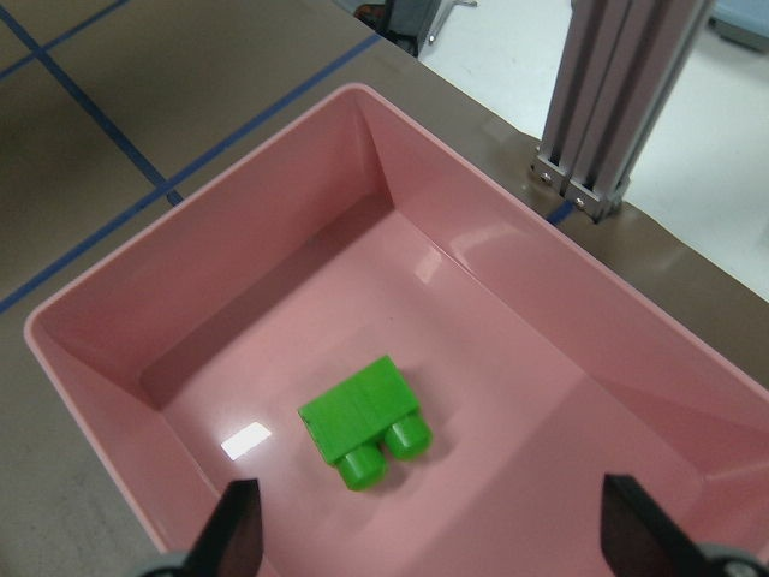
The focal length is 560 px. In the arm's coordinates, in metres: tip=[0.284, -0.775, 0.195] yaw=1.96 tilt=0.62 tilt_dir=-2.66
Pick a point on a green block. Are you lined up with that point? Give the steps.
Green block: at (369, 409)
Spot straight below the gripper: (433, 542)
Offset right in the picture ~ -0.032 m
Offset up in the picture ~ 0.068 m
Picture right, in the arm's axes = (cos(yaw), sin(yaw)) = (cos(1.96), sin(1.96)) = (-0.379, 0.925)
Picture up, in the arm's axes = (-sin(yaw), cos(yaw)) = (-0.925, -0.379)
Move = offset right * picture right + offset up * picture up = -0.032 * (-0.379, 0.925) + 0.068 * (-0.925, -0.379) = (-0.051, -0.055) m
Goal = tip + move = (0.284, -0.775) + (-0.051, -0.055) = (0.233, -0.830) m
Length of the move = sqrt((-0.051)**2 + (-0.055)**2) = 0.075 m
Lined up (within 0.02 m)? 0.075 >= 0.02, so no
